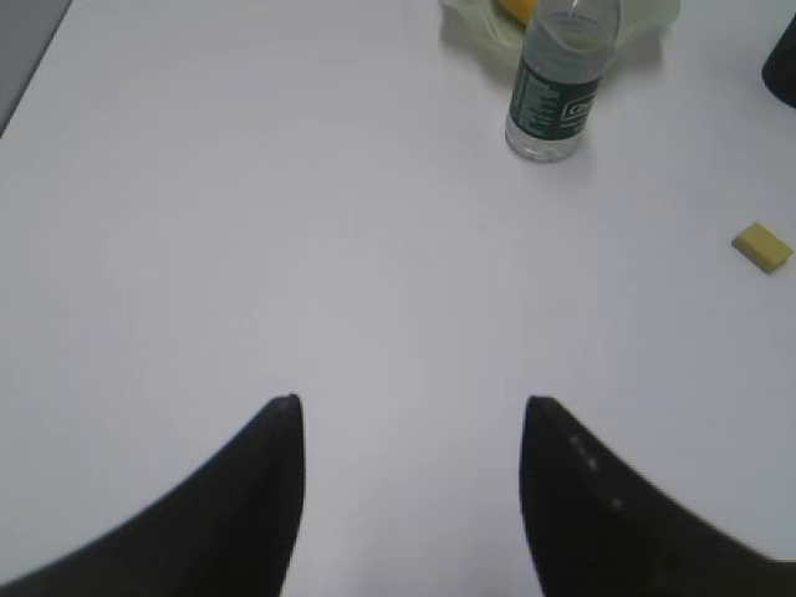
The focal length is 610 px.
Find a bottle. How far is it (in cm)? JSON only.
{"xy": [570, 36], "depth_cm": 39.0}
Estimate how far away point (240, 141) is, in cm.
47.8
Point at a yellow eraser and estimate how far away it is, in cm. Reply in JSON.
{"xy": [766, 251], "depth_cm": 41.9}
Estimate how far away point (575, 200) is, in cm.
45.4
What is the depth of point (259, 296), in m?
0.401
